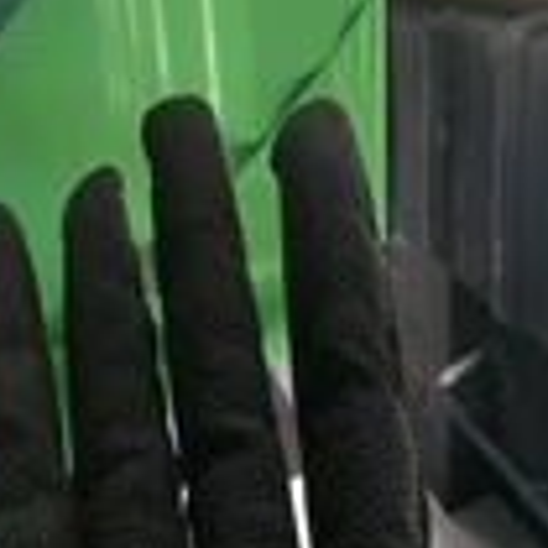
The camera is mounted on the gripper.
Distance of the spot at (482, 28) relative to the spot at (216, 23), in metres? roughly 0.89 metres
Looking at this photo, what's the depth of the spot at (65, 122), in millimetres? roughly 1050 millimetres
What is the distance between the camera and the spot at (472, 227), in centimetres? roughly 186 centimetres
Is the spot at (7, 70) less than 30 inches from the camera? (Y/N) N
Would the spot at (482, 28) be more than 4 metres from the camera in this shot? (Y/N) N
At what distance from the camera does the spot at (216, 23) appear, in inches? roughly 45 inches
